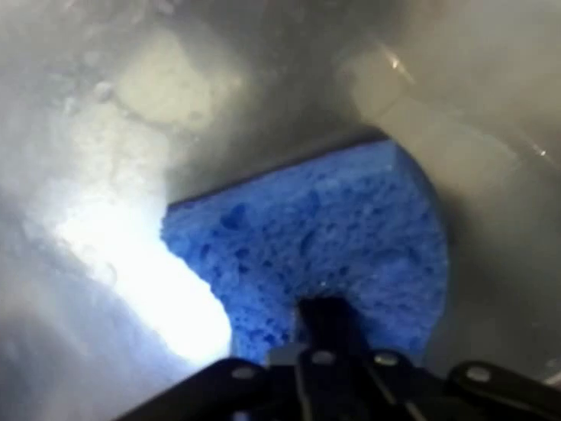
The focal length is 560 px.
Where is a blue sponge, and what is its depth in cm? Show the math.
Location: (324, 230)
Opposite edges: (224, 306), (444, 234)
Apparent span = √((444 - 224)² + (306 - 234)²) = 231 px
Physical span ≈ 6.3 cm
Distance = focal length · physical span / apparent span = 560 · 6.3 / 231 = 15.3 cm
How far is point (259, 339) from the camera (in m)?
0.17
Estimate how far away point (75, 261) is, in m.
0.17
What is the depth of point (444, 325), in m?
0.18
